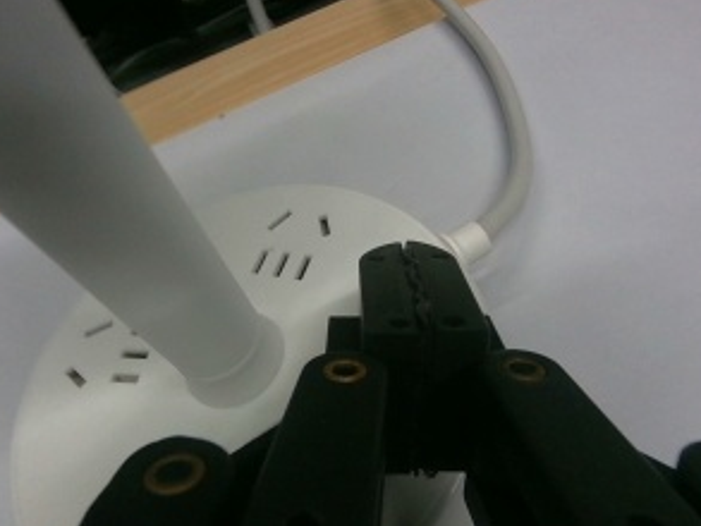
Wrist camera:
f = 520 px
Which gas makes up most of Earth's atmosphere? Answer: Nitrogen
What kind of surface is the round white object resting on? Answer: It is resting on a plain, pale, flat surface with a light wooden strip beyond it.
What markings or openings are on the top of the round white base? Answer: It has groups of narrow, dark socket slots set at different angles.
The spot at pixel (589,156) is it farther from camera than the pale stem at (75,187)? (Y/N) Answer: Y.
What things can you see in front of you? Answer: I can see a round white power strip with a pale post, a thick pale cable, a wooden edge and my black gripper.
